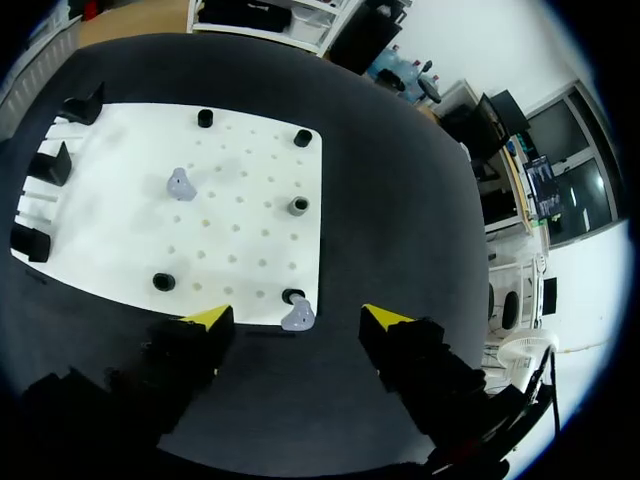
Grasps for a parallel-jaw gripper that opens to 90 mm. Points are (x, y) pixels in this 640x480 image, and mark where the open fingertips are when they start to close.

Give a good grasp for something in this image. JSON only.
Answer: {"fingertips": [[162, 219], [207, 186]]}

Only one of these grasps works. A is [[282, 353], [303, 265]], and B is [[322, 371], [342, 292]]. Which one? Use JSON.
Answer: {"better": "A", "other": "misses"}

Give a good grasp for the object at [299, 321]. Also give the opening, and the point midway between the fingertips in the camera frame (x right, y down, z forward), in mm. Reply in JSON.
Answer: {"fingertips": [[266, 292], [315, 322]], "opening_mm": 38, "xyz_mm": [-9, 47, 127]}

